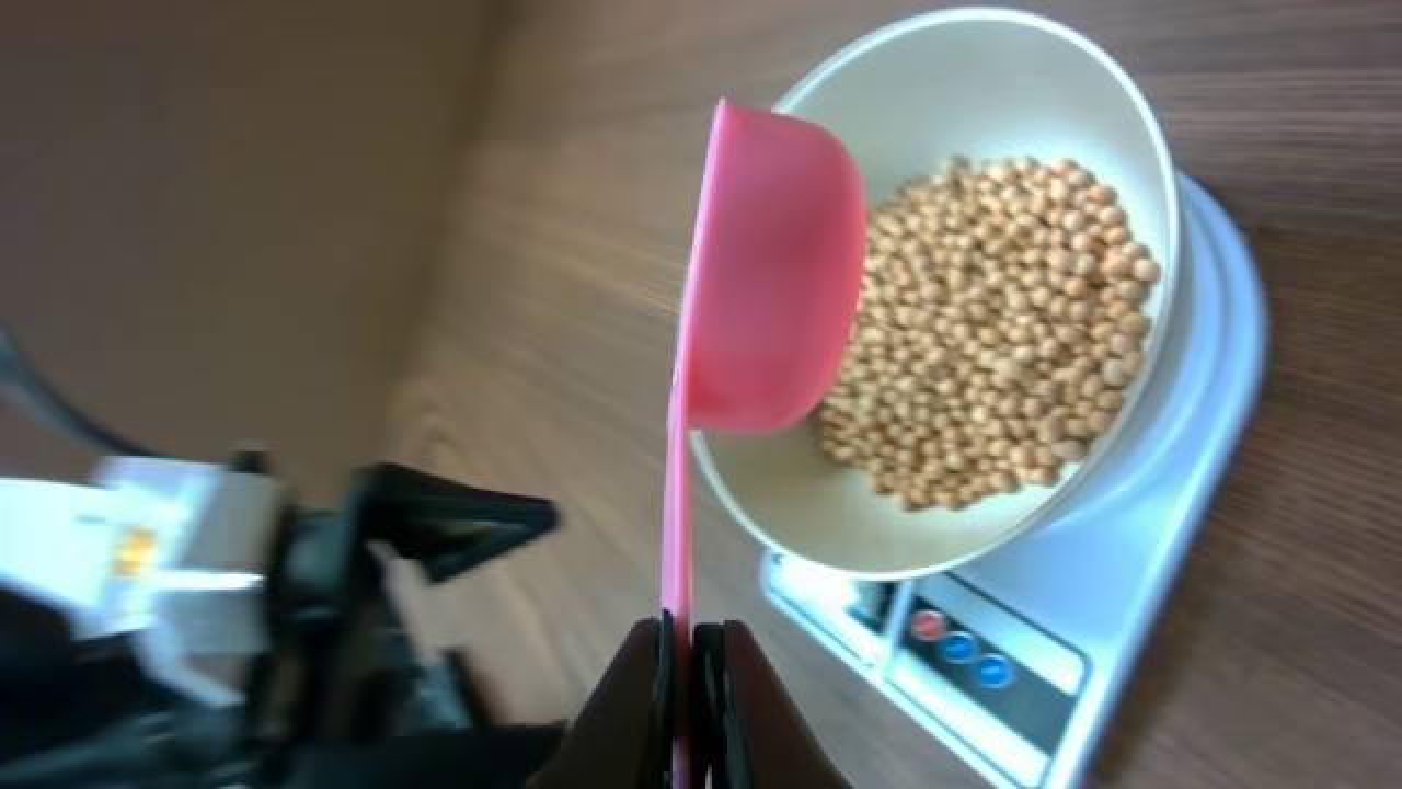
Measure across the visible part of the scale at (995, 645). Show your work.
True size ≈ 17.5 cm
Edges: (892, 698), (1264, 355)
Apparent size = √((1264 - 892)² + (698 - 355)²) = 506 px
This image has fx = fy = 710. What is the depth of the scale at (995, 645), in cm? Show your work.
Depth = focal length × true size / apparent size = 710 × 17.5 / 506 = 24.6 cm
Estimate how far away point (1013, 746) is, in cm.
24.2
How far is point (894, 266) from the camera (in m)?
0.253
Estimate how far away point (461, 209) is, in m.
0.820
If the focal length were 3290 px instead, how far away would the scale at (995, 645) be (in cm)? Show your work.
Depth = focal length × true size / apparent size = 3290 × 17.5 / 506 = 113.8 cm
